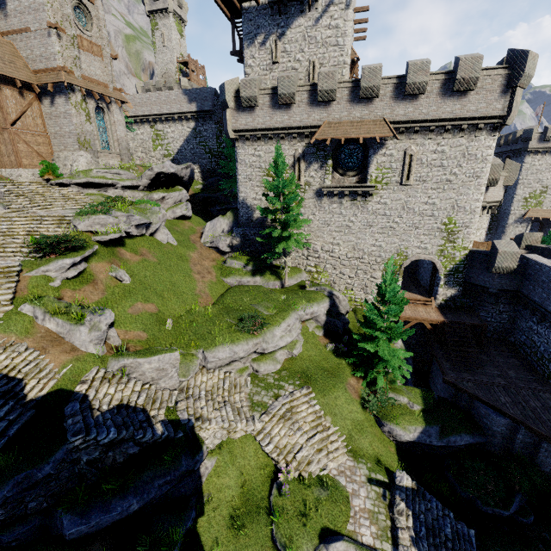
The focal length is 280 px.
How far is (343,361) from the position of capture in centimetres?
1878

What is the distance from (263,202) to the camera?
81.1ft

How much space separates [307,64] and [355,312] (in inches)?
902

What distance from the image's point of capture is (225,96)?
21.9 metres

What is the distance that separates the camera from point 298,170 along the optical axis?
23031mm

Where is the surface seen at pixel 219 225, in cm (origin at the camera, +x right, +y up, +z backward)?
(-534, 476, -2650)

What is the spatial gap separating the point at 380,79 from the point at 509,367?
21.8m

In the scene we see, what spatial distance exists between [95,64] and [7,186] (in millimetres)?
13858

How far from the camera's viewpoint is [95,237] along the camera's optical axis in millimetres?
17188

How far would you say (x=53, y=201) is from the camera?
21047 millimetres

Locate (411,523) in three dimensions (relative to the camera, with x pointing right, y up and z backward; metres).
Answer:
(5.73, -10.47, -11.65)

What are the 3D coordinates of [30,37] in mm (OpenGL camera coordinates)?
(-19420, 18874, -21844)

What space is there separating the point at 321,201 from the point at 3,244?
21298 mm

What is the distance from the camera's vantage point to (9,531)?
8.21m

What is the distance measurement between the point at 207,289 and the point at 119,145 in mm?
18630

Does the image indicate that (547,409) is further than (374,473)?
Yes

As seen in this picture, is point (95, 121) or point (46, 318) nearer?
point (46, 318)

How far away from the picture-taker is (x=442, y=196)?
69.3 feet

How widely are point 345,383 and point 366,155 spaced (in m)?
17.3

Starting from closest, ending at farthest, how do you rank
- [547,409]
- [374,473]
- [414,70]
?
[374,473], [547,409], [414,70]

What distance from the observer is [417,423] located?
1559 cm

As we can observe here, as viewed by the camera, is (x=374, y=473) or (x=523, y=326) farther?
(x=523, y=326)

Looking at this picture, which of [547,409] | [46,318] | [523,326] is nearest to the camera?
[46,318]
